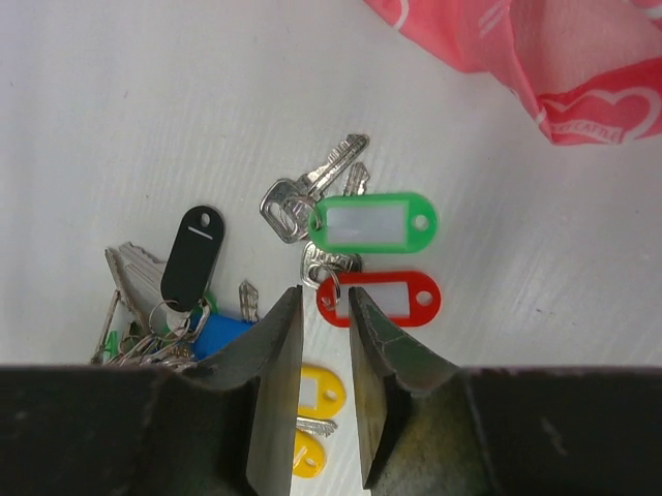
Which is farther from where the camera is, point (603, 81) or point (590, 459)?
point (603, 81)

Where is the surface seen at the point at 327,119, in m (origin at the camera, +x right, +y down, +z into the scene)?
(-0.001, -0.049, 0.153)

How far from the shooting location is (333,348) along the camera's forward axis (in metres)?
0.170

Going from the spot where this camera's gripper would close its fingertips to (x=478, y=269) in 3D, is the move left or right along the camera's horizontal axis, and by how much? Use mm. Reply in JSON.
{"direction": "right", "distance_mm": 55}

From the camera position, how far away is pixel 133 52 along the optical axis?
17.4 centimetres

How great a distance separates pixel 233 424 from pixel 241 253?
0.429 feet

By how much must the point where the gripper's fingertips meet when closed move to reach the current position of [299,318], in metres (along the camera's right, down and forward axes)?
(-0.007, 0.004, -0.030)

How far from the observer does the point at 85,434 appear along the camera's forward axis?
30 millimetres

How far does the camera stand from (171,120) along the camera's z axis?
17.4cm

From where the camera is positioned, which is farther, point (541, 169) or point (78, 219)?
point (78, 219)

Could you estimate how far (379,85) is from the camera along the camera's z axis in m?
0.144

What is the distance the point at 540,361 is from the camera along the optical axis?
14.5 cm

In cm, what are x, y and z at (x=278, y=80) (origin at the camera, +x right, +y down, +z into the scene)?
(-2.0, -6.6, 15.6)

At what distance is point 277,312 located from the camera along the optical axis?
4.52 inches

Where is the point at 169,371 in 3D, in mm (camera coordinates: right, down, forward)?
(-14, 10, 34)

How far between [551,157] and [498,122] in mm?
21

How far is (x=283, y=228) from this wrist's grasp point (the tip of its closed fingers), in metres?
0.035

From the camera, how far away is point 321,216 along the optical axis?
157 millimetres

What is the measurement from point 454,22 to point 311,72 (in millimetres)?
53

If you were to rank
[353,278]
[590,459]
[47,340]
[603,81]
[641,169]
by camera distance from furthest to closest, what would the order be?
1. [47,340]
2. [353,278]
3. [641,169]
4. [603,81]
5. [590,459]

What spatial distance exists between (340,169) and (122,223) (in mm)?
113

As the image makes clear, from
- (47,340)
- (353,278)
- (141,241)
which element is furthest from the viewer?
(47,340)

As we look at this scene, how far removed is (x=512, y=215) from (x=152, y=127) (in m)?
0.153

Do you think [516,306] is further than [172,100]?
No

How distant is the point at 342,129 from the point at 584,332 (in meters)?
0.112

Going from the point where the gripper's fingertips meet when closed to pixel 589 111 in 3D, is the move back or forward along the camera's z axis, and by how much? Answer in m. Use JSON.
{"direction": "back", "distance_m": 0.053}

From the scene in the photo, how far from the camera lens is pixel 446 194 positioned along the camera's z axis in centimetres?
14.4
